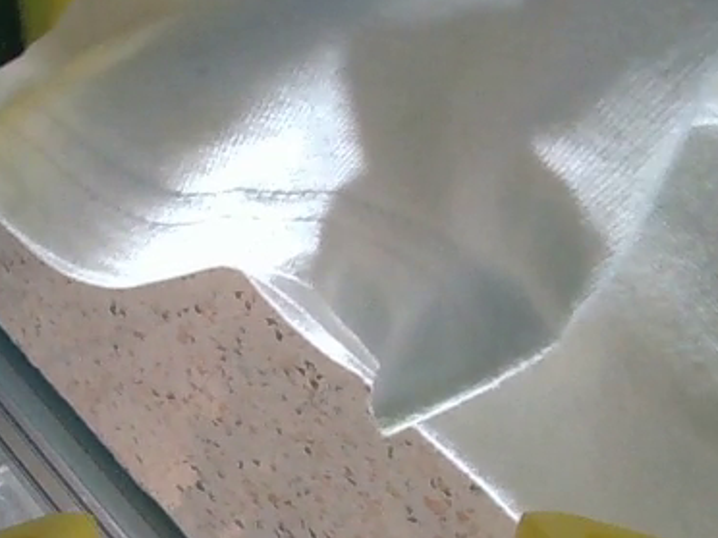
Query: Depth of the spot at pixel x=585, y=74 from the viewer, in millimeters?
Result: 100 mm
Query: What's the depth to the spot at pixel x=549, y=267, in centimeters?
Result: 12 cm
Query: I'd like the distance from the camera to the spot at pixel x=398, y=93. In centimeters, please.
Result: 11 cm
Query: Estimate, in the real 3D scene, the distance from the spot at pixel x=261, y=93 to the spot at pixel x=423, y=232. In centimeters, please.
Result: 4 cm
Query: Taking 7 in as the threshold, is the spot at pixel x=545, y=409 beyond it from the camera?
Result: nope
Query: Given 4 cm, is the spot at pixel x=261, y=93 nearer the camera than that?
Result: nope
